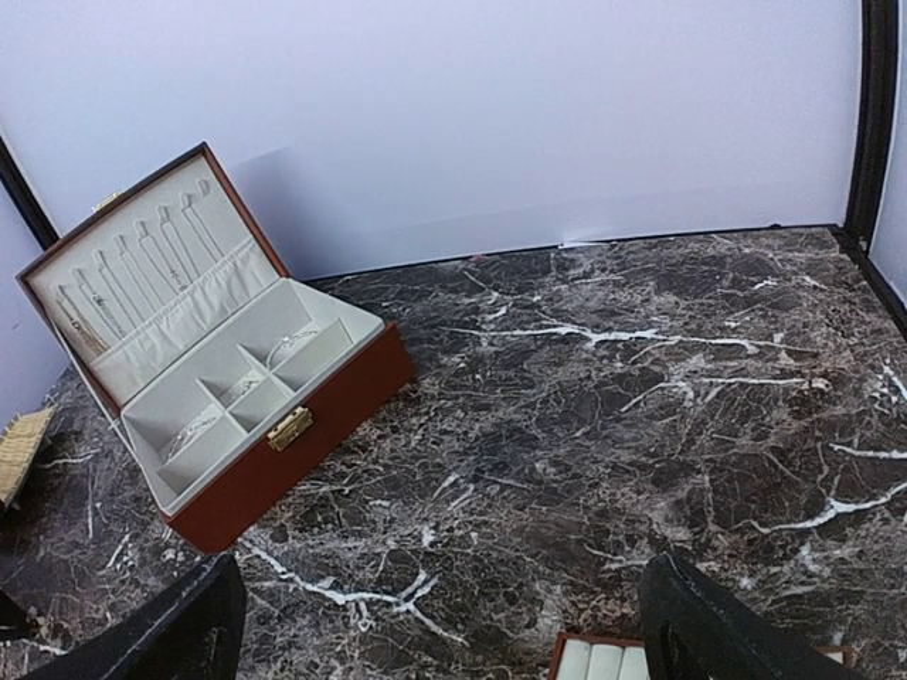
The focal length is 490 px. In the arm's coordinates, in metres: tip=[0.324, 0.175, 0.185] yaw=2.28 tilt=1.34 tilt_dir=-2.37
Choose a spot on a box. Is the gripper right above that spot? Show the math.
Box: pixel (228, 371)
Spot straight below the gripper: below the picture
Error right in the picture ≈ -0.269 m
Error up in the picture ≈ 0.298 m
Picture right, in the arm's axes = (cos(yaw), sin(yaw)) = (cos(2.28), sin(2.28)) = (-0.651, 0.759)
Picture up, in the arm's axes = (-sin(yaw), cos(yaw)) = (-0.759, -0.651)
Move = error right × picture right + error up × picture up = -0.269 × (-0.651, 0.759) + 0.298 × (-0.759, -0.651) = (-0.051, -0.398) m
New position = tip + move = (0.324, 0.175) + (-0.051, -0.398) = (0.273, -0.223) m
Length of the move = √((-0.051)² + (-0.398)²) = 0.401 m
Lined up (within 0.02 m)? 0.401 ≥ 0.02, so no
